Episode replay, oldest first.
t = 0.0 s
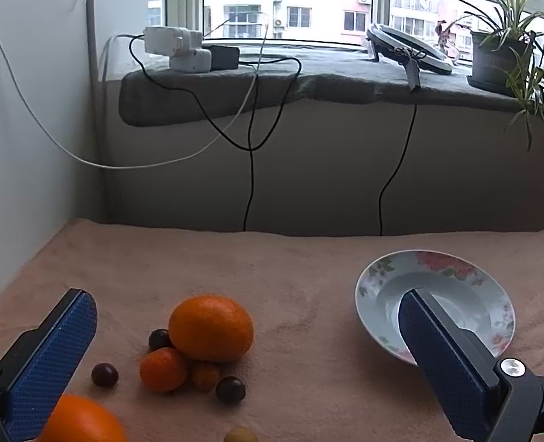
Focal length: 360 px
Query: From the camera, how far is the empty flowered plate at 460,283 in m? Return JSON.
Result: {"estimate_m": 0.375}
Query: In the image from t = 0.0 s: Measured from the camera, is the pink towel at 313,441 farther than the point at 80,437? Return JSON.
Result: {"estimate": true}
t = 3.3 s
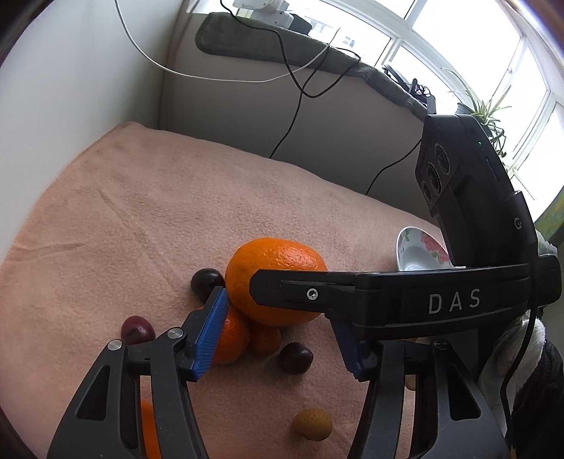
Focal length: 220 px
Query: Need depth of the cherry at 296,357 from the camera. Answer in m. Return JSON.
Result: {"estimate_m": 0.129}
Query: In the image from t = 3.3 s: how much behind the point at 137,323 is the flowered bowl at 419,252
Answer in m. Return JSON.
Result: {"estimate_m": 0.165}
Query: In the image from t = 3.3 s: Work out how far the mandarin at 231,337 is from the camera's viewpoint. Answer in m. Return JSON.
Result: {"estimate_m": 0.113}
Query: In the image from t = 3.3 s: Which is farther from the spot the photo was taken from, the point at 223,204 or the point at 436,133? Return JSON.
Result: {"estimate": "point at 223,204"}
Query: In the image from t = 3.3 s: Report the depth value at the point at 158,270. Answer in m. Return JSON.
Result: {"estimate_m": 0.147}
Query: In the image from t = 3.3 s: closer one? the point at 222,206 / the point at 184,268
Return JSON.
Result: {"estimate": "point at 184,268"}
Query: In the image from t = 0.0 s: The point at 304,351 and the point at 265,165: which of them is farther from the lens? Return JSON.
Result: {"estimate": "point at 265,165"}
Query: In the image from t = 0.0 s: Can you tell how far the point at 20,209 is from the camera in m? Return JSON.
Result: {"estimate_m": 0.361}
